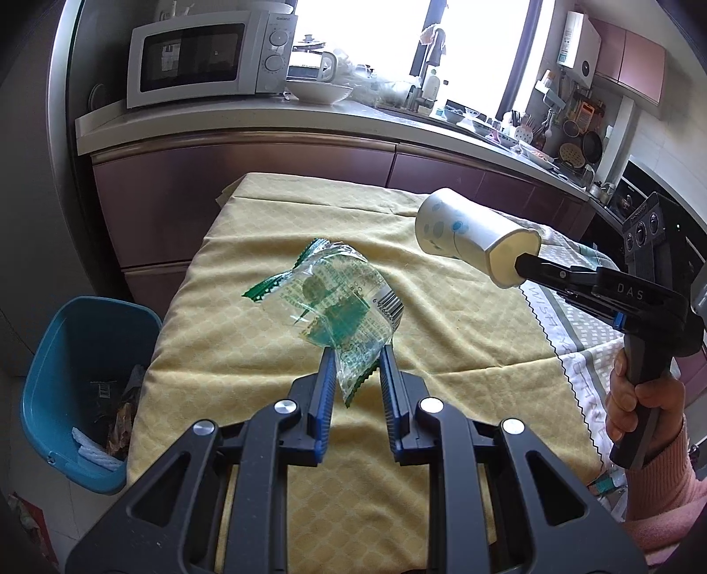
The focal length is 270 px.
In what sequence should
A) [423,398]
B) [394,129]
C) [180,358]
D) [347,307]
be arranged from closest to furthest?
[423,398], [347,307], [180,358], [394,129]

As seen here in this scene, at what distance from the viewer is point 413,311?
0.760 feet

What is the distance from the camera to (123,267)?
0.52 m

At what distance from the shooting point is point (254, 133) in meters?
0.46

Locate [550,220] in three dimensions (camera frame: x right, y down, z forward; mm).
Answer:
(973, -329, 1084)

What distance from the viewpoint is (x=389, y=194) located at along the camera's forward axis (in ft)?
1.33

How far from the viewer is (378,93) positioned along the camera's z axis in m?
0.91

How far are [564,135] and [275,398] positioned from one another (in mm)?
2294

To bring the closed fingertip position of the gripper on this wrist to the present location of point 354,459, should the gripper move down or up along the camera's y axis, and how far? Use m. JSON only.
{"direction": "down", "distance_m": 0.065}

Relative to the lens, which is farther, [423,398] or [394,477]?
[394,477]

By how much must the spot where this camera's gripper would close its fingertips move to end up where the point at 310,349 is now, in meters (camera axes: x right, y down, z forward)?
(-0.031, 0.009, 0.050)

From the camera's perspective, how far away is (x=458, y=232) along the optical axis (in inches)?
6.48

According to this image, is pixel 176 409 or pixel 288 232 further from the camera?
pixel 288 232

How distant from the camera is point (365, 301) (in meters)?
0.12

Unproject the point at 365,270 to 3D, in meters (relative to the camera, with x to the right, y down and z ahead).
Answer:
(0.004, -0.007, 0.126)

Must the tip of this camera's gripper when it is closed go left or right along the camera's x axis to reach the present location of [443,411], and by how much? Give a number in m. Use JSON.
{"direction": "right", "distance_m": 0.027}

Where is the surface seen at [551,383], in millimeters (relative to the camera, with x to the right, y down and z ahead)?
(190, 95, 202)

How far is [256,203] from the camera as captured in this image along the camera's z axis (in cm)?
30.3

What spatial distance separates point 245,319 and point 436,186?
68.3 cm

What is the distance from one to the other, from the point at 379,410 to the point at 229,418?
9.2cm

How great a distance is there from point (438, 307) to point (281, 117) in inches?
18.52

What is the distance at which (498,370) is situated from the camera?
0.661 ft

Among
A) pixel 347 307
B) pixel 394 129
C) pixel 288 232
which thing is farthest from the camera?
pixel 394 129

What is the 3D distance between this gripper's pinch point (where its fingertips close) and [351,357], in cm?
1.6

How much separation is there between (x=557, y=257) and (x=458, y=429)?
0.51 meters

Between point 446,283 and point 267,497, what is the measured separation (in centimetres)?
26.0

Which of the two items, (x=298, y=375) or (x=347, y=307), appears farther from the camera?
(x=298, y=375)
